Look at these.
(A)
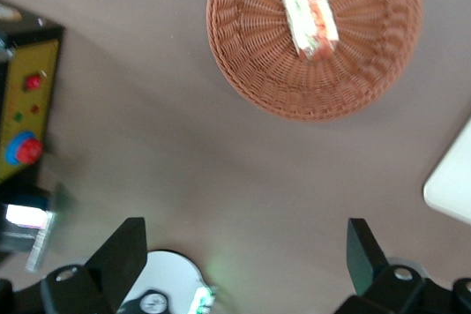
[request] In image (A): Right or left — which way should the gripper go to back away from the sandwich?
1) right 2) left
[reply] 2)
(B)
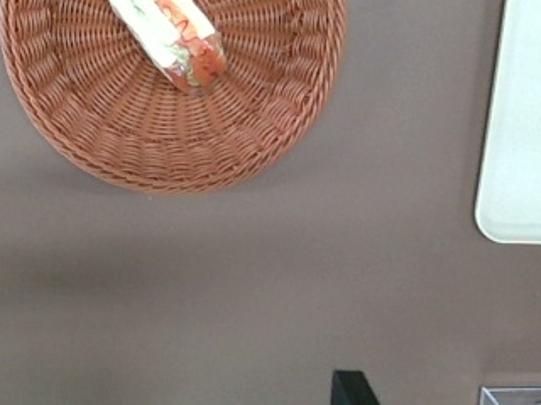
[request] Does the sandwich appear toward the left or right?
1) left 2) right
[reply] 1)
